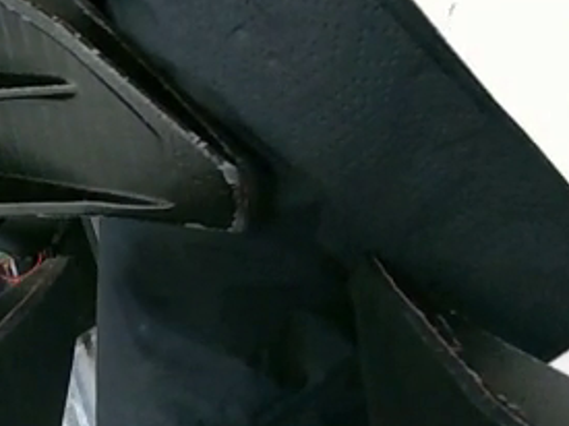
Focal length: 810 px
[INFO] more distant of the spot at pixel 270,400 / the spot at pixel 344,19: the spot at pixel 270,400
[INFO] the spot at pixel 112,218 distance from lens: 0.156 m
[INFO] the spot at pixel 118,89 depth value: 0.130 m
[INFO] the spot at pixel 5,56 distance from viewpoint: 0.140 m
[INFO] distance from camera to the spot at pixel 429,154: 0.131 m
[INFO] the spot at pixel 272,89 to the spot at pixel 270,400 straight line: 0.064 m
[INFO] the spot at pixel 272,89 camera depth: 0.130 m
